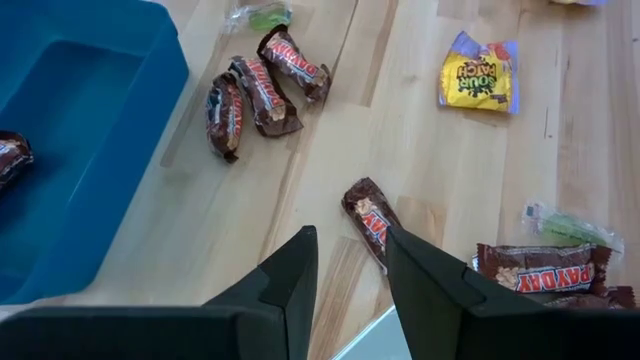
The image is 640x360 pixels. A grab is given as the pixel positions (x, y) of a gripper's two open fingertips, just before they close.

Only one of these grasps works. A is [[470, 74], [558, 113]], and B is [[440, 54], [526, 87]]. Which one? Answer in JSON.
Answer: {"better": "B", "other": "finger_hits_object"}

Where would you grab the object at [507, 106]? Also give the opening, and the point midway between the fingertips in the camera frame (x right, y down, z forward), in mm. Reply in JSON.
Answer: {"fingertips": [[433, 67], [525, 85]], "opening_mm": 90, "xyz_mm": [154, -106, 318]}

